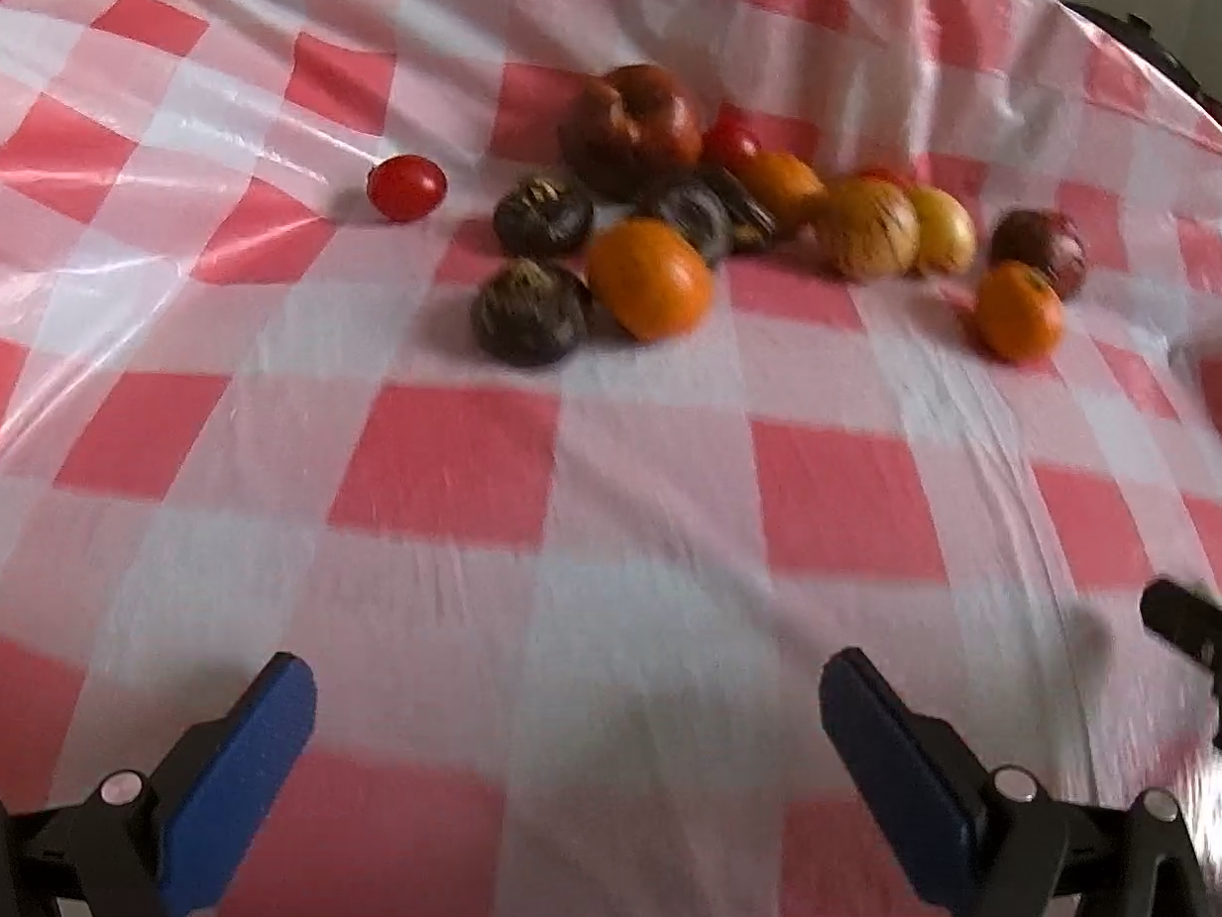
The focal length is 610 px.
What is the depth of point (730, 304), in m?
0.218
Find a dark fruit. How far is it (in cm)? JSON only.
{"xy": [530, 310], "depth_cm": 17.8}
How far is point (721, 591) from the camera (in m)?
0.143
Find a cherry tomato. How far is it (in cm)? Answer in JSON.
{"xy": [403, 185], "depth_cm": 23.3}
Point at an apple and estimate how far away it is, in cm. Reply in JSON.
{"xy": [629, 127], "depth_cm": 22.6}
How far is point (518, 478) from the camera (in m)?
0.161
